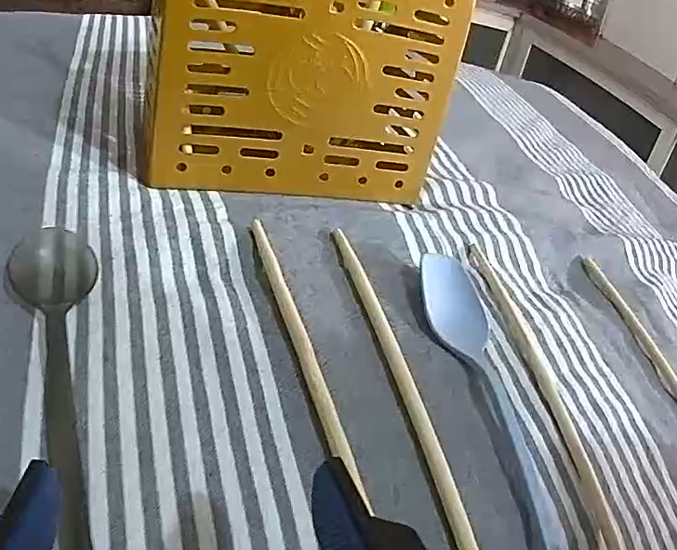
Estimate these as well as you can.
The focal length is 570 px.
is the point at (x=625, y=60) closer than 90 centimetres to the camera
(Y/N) N
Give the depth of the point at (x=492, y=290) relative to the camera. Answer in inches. It's about 11.2 inches away.
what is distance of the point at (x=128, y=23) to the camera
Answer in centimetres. 45.2 centimetres or so.
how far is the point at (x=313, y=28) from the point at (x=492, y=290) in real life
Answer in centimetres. Around 15.1 centimetres.
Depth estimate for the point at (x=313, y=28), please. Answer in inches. Estimated at 9.8 inches.
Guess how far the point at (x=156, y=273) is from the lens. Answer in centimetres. I'd estimate 22.3 centimetres.
